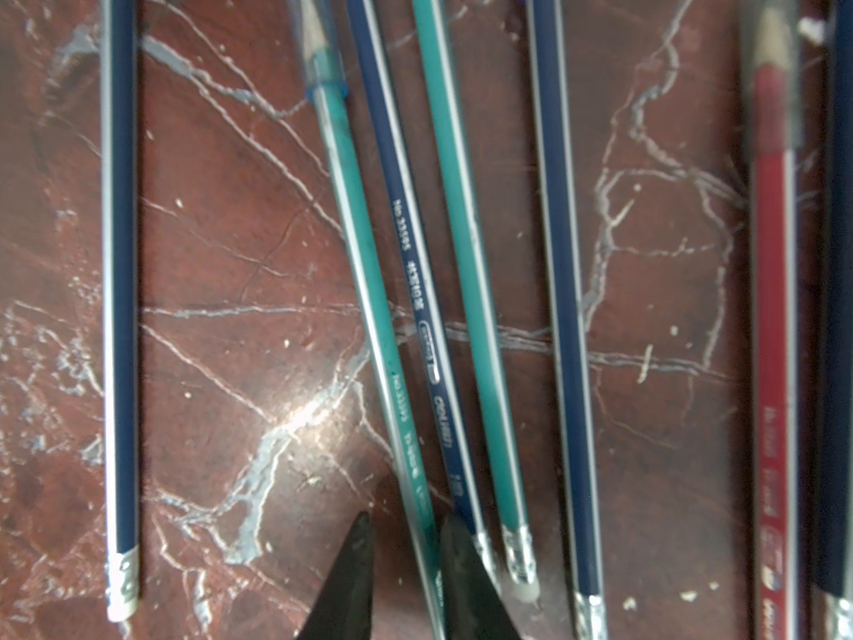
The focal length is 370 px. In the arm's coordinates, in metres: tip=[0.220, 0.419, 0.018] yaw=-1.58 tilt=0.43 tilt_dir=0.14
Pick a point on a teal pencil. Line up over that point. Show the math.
Teal pencil: at (366, 271)
Spot straight below the gripper: (407, 526)
Gap right in the image ≈ -0.011 m
Gap up in the image ≈ 0.063 m
Image right, in the arm's axes = (cos(yaw), sin(yaw)) = (cos(-1.58), sin(-1.58)) = (-0.009, -1.000)
Image up, in the arm's axes = (-sin(yaw), cos(yaw)) = (1.000, -0.009)
Move = gap right · image right + gap up · image up = -0.011 · (-0.009, -1.000) + 0.063 · (1.000, -0.009) = (0.063, 0.010) m
Goal = tip + move = (0.220, 0.419) + (0.063, 0.010) = (0.283, 0.429) m
Distance to move = √(0.063² + 0.010²) = 0.064 m
Lined up to begin with (within 0.02 m)? 0.064 ≥ 0.02, so no
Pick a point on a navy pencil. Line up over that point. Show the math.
Navy pencil: at (417, 271)
Spot straight below the gripper: (407, 526)
Gap right in the image ≈ 0.002 m
Gap up in the image ≈ 0.063 m
Image right, in the arm's axes = (cos(yaw), sin(yaw)) = (cos(-1.58), sin(-1.58)) = (-0.009, -1.000)
Image up, in the arm's axes = (-sin(yaw), cos(yaw)) = (1.000, -0.009)
Move = gap right · image right + gap up · image up = 0.002 · (-0.009, -1.000) + 0.063 · (1.000, -0.009) = (0.063, -0.003) m
Goal = tip + move = (0.220, 0.419) + (0.063, -0.003) = (0.283, 0.416) m
Distance to move = √(0.063² + (-0.003)²) = 0.063 m
Lined up to begin with (within 0.02 m)? 0.063 ≥ 0.02, so no
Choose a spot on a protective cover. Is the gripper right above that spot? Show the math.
Protective cover: at (324, 68)
Spot straight below the gripper: (407, 526)
Gap right in the image ≈ -0.020 m
Gap up in the image ≈ 0.107 m
Image right, in the arm's axes = (cos(yaw), sin(yaw)) = (cos(-1.58), sin(-1.58)) = (-0.009, -1.000)
Image up, in the arm's axes = (-sin(yaw), cos(yaw)) = (1.000, -0.009)
Move = gap right · image right + gap up · image up = -0.020 · (-0.009, -1.000) + 0.107 · (1.000, -0.009) = (0.107, 0.019) m
Goal = tip + move = (0.220, 0.419) + (0.107, 0.019) = (0.327, 0.438) m
Distance to move = √(0.107² + 0.019²) = 0.109 m
Lined up (within 0.02 m)? 0.109 ≥ 0.02, so no
